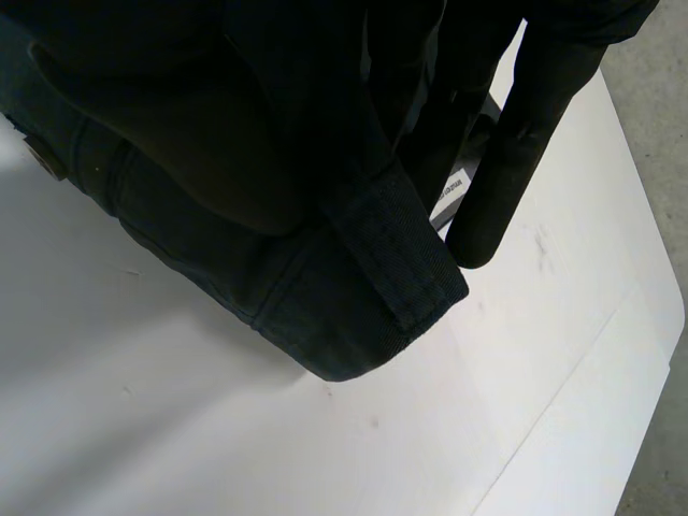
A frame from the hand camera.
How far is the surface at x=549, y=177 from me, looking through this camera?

42.4 centimetres.

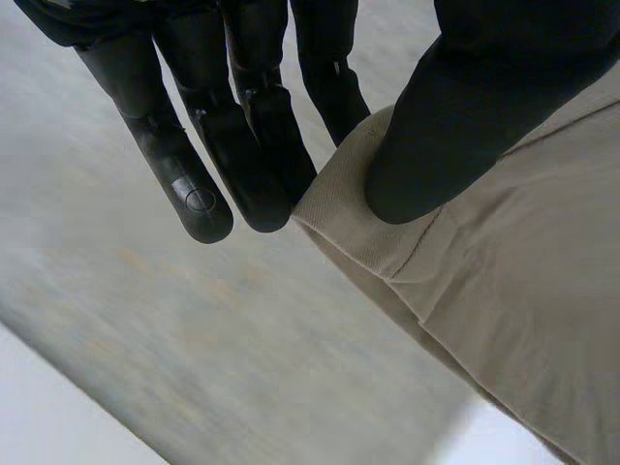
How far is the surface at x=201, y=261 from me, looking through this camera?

62.9 centimetres.

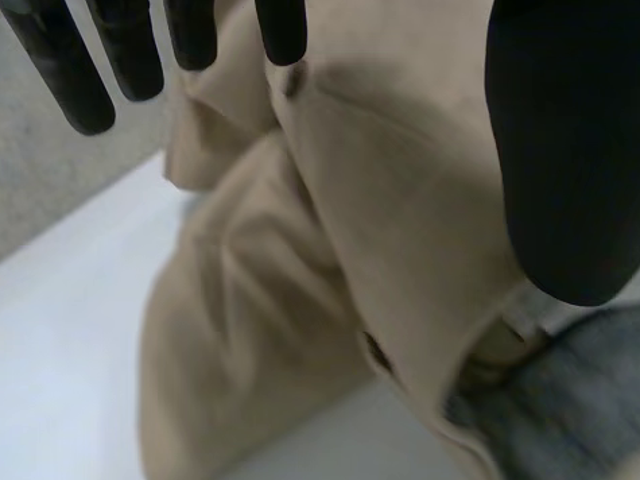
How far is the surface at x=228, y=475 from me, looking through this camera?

18.9 centimetres.

